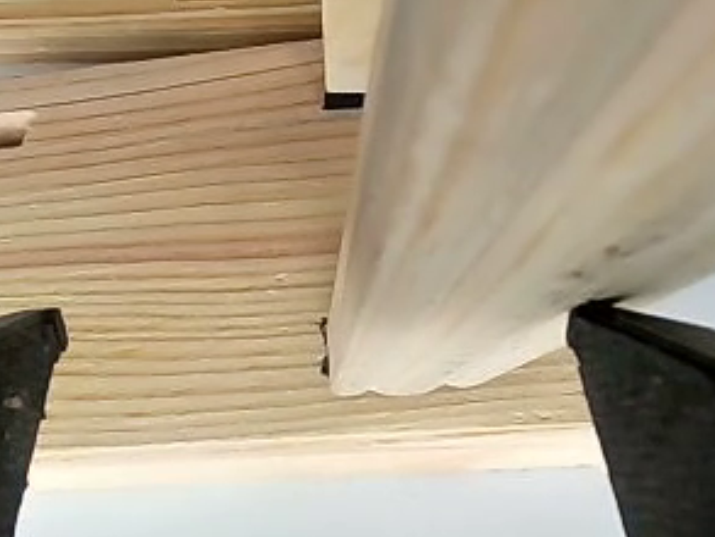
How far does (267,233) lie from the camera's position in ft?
0.63

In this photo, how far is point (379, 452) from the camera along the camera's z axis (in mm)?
169

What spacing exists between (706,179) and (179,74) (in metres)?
0.19

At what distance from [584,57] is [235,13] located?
218 mm

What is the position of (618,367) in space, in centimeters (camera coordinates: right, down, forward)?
(2.7, 1.1, 8.1)

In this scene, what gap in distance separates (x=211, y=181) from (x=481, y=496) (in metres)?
0.11

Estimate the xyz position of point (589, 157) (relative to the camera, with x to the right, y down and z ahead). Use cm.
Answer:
(2.2, -1.0, 7.2)

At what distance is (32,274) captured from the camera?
0.625ft

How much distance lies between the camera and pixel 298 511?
18.5 centimetres

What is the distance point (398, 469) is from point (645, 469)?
0.10 m

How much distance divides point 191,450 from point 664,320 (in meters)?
0.12

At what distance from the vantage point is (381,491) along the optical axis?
0.613ft

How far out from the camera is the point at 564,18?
62mm

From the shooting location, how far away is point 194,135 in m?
0.21

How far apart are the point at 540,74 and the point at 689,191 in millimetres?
20

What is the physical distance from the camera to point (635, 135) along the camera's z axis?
0.07 metres

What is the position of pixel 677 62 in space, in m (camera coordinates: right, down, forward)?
(0.025, -0.016, 0.062)

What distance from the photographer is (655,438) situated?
0.08 metres
